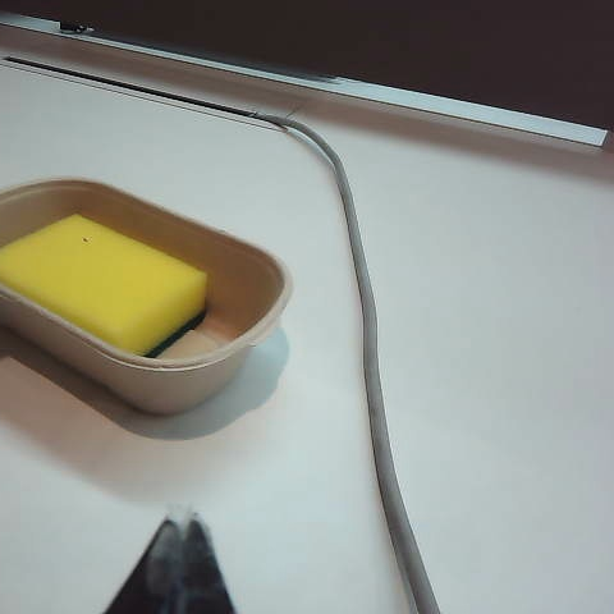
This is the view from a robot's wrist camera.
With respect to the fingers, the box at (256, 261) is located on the right.
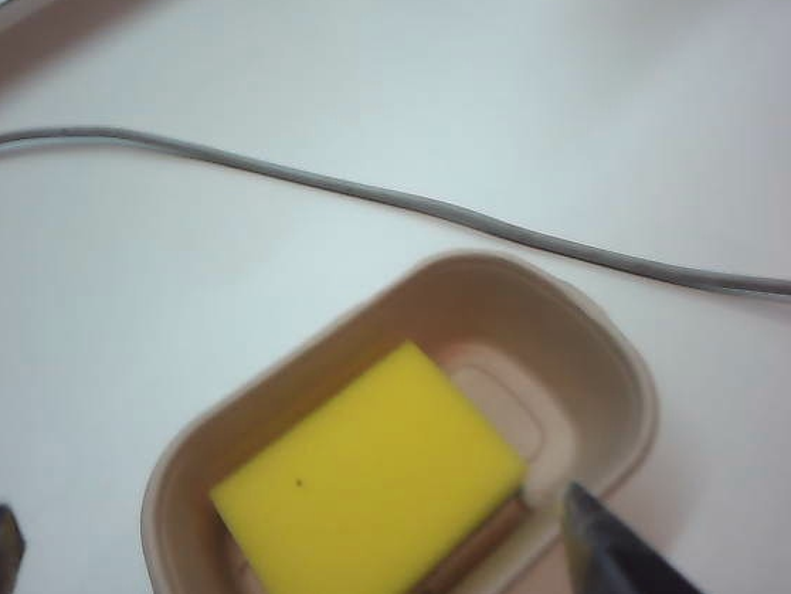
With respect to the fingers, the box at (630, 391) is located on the right.
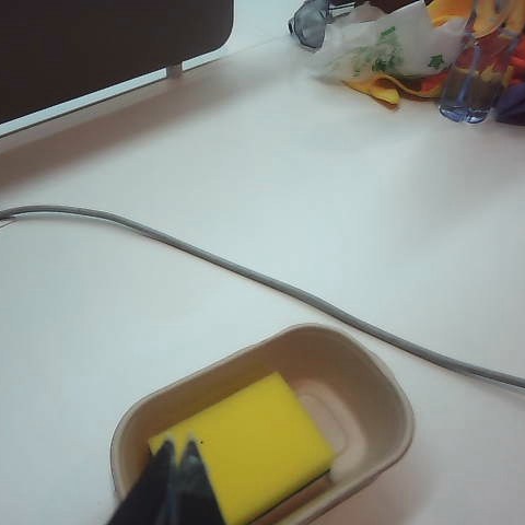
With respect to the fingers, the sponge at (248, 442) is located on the right.
